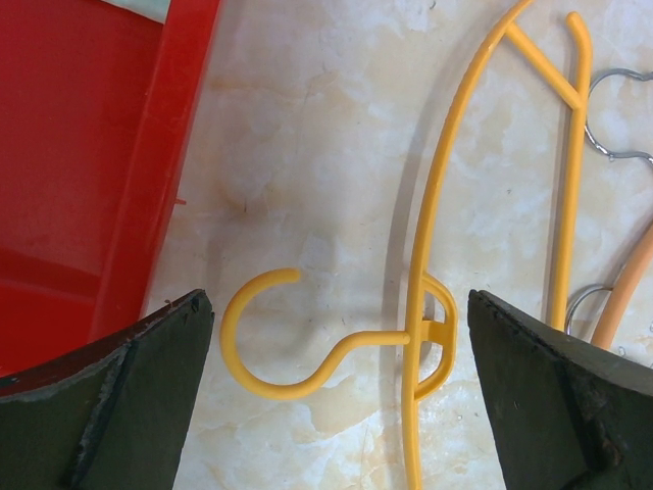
camera range to pixel 156,33 (metres): 0.20
camera range to pixel 179,207 (metres): 0.21
camera range to pixel 621,277 (metres): 0.24
camera range to pixel 435,362 (metres): 0.23
